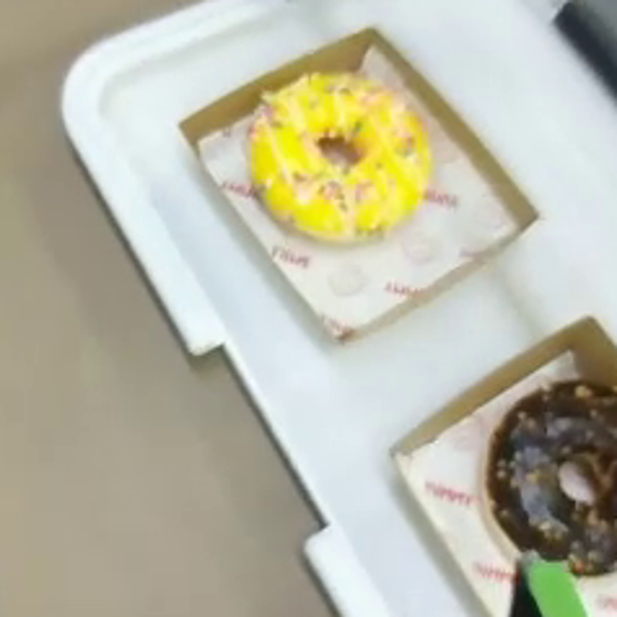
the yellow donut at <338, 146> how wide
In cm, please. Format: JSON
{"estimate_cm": 9.2}
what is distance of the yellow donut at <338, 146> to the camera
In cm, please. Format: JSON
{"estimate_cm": 47.4}
